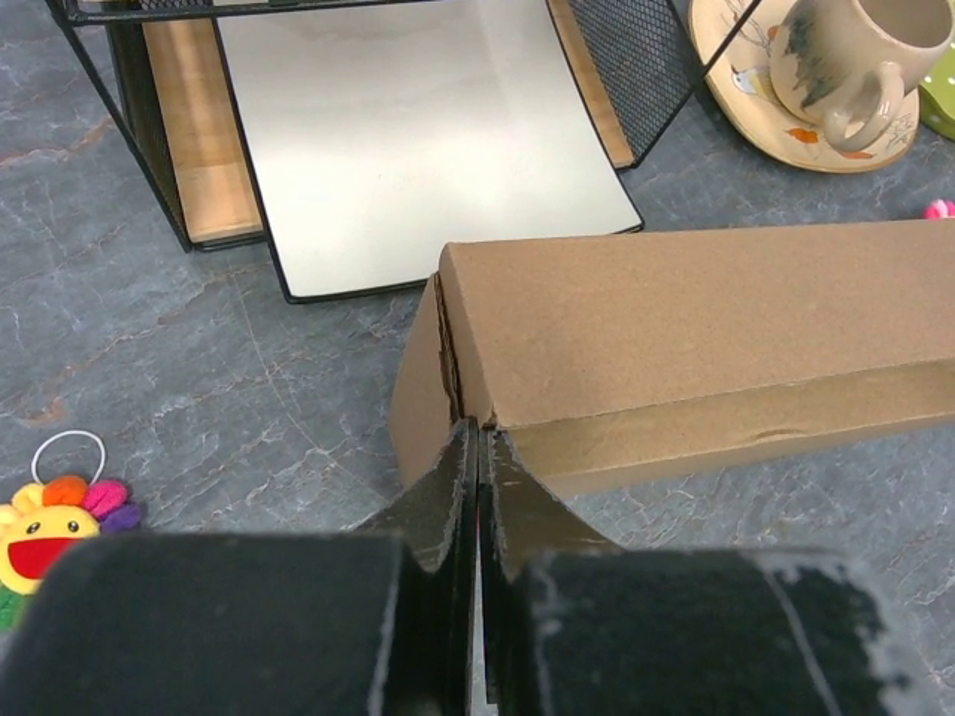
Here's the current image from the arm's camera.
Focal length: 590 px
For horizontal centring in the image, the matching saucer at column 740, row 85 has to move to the left.
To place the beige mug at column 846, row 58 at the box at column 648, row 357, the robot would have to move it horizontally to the left in the image.
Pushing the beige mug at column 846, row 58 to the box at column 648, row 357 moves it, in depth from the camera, closer
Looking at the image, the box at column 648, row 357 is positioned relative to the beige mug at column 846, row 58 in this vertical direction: down.
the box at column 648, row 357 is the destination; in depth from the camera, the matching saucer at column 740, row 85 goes closer
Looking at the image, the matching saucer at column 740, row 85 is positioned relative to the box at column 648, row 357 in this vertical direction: up.
